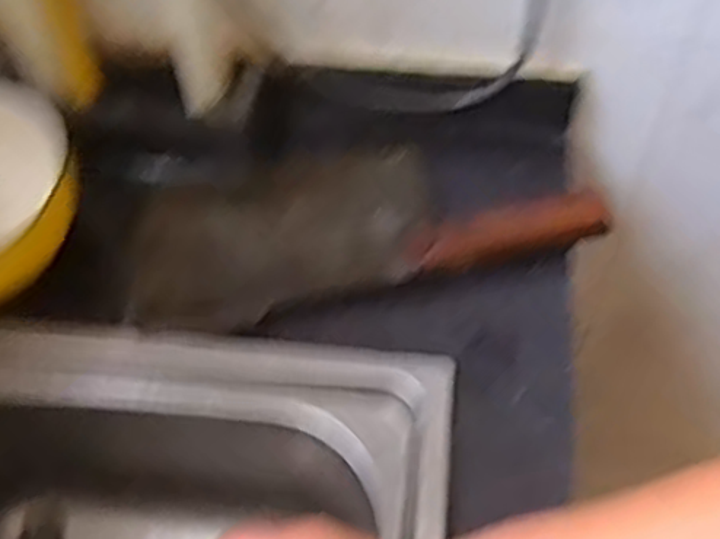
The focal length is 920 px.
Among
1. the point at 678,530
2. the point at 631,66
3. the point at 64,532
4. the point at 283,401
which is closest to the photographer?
the point at 678,530

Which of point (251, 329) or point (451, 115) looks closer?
point (251, 329)

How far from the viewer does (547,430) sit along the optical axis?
0.509 m

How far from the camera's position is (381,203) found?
591 millimetres

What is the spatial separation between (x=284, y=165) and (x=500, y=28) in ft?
0.540

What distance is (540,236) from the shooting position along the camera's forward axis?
559mm

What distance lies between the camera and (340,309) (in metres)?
0.559

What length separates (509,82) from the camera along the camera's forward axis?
607mm

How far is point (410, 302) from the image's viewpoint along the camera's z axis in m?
0.551

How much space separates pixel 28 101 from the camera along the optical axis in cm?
55.3

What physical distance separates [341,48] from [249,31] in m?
0.060

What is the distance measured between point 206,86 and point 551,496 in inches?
13.32

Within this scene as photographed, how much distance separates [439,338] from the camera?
0.543m

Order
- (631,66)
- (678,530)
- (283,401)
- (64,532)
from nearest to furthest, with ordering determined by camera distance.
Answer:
(678,530)
(283,401)
(631,66)
(64,532)

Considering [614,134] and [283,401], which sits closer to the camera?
[283,401]

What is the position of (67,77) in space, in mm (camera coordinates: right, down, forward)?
(-194, -128, 622)

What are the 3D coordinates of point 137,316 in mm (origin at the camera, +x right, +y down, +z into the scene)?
(-136, 29, 572)

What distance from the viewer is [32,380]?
546 millimetres

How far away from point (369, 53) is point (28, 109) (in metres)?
0.215

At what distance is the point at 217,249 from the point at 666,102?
1.044 feet

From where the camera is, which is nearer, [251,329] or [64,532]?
[251,329]

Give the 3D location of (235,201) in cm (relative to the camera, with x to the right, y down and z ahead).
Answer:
(-8.1, -4.4, 60.7)

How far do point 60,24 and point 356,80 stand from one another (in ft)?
0.632
